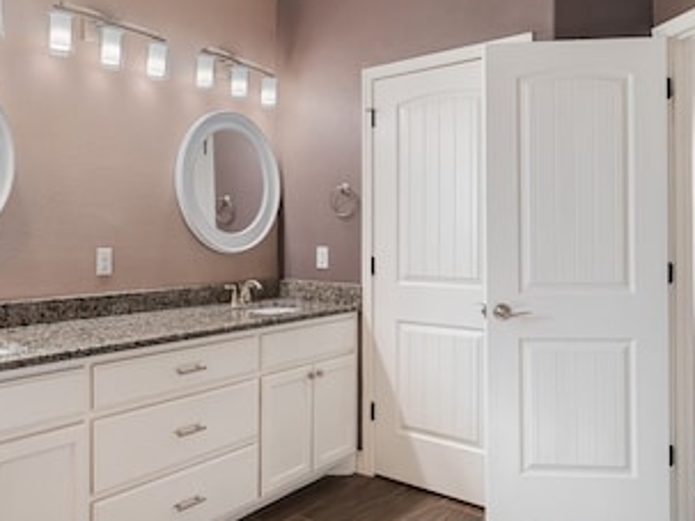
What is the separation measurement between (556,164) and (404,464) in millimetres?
1559

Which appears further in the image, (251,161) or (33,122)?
(251,161)

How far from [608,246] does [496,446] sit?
3.01ft

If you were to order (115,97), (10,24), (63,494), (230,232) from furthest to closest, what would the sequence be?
(230,232)
(115,97)
(10,24)
(63,494)

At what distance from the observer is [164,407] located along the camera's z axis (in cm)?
205

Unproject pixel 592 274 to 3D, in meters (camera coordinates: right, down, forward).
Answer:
(0.94, 0.05, 2.60)

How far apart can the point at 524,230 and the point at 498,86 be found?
1.95ft

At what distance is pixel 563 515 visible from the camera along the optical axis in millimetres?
2656

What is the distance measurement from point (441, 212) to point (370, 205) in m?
0.37

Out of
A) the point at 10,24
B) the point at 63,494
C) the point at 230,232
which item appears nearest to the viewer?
the point at 63,494

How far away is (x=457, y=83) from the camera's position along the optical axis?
284cm

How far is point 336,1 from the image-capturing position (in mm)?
3182

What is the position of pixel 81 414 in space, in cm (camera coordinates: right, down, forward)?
(-83, 48, 177)

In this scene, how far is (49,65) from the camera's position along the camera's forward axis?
7.20 ft

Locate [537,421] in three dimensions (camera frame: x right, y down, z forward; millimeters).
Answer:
(738, 644, 2650)

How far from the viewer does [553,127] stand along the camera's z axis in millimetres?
2567

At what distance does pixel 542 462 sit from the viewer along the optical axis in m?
2.66

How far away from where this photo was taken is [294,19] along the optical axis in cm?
332

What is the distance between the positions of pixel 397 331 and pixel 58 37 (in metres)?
2.02

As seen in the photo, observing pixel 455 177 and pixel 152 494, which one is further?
pixel 455 177

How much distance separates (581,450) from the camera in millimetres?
2650

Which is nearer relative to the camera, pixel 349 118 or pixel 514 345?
pixel 514 345

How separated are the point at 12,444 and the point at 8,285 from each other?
734 mm
